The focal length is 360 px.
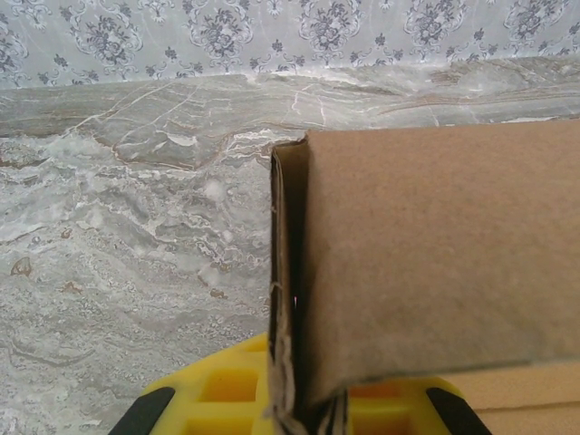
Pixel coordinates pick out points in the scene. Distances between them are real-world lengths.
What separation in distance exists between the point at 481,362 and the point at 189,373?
0.167 ft

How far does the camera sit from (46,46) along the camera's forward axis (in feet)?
1.186

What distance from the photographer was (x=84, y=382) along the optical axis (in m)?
0.198

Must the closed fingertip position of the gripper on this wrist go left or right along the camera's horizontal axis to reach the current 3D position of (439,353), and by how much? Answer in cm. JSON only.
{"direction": "right", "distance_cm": 1.7}

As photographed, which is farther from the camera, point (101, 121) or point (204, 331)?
point (101, 121)

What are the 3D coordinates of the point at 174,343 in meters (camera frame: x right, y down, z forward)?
(-0.072, 0.074, 0.211)

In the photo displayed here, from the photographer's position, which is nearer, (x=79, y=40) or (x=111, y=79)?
(x=79, y=40)

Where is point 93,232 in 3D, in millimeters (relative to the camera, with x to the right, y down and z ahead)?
(-147, 11, 260)

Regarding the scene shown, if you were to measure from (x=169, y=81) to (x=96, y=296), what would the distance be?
0.246m

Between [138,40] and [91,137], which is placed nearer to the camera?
[91,137]

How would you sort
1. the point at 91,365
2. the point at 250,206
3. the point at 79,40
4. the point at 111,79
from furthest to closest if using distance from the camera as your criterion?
the point at 111,79, the point at 79,40, the point at 250,206, the point at 91,365

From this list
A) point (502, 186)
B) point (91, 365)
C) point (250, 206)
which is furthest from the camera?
point (250, 206)

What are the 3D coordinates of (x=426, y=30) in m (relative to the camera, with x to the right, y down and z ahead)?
(0.147, -0.209, 0.392)

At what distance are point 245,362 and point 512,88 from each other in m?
0.412

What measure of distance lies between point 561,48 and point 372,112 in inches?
11.16

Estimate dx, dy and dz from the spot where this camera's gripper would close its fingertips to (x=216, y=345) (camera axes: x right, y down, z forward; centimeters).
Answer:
(-4.8, 4.1, 11.7)

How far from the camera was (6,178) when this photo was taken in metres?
0.293

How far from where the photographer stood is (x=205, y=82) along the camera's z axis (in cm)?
37.4

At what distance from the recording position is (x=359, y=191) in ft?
0.224

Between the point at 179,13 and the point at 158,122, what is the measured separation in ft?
0.381

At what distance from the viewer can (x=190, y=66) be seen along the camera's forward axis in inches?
15.55

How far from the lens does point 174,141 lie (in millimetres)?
318

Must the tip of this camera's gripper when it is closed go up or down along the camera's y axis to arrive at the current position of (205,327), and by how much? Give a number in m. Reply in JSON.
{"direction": "down", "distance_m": 0.032}

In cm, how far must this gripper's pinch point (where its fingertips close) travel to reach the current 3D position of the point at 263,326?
12.9

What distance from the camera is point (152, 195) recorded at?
0.921 ft

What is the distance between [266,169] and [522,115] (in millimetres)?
253

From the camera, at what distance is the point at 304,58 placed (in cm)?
40.3
